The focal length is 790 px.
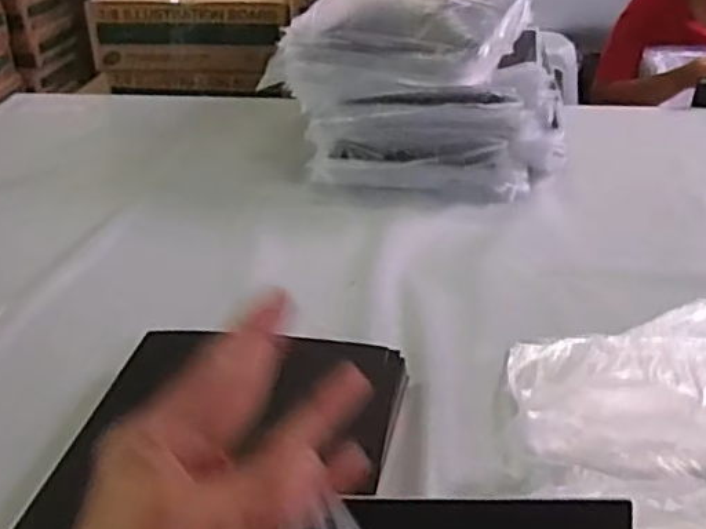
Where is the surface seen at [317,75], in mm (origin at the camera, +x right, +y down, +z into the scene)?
(-55, -298, 1225)

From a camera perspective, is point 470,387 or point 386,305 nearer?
point 470,387

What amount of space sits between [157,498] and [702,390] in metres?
0.661

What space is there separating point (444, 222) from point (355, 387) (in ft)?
2.670

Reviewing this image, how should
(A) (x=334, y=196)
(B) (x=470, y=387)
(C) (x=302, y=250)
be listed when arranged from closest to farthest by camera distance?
(B) (x=470, y=387) → (C) (x=302, y=250) → (A) (x=334, y=196)

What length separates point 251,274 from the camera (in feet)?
3.233

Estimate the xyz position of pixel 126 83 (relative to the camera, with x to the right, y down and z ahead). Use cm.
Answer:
(-49.9, -40.1, 174.5)

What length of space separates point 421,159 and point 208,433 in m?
0.886

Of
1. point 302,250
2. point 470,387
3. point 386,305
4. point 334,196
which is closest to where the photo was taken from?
point 470,387

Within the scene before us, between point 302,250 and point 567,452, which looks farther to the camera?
point 302,250

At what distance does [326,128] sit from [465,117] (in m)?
0.219

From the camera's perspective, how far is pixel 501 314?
93.6 centimetres

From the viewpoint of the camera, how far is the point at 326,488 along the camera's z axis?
0.998 feet

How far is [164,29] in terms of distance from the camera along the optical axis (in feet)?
5.492

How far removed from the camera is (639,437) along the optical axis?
70.2 cm

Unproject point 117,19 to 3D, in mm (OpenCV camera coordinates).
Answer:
(-489, -512, 1644)

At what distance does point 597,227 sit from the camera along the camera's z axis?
1102 mm

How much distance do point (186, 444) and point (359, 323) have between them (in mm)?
586

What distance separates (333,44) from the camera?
3.950 feet

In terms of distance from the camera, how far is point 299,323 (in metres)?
0.882

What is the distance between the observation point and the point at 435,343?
34.24 inches

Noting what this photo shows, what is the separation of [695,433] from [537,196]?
0.545 metres

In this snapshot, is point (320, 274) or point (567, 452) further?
point (320, 274)
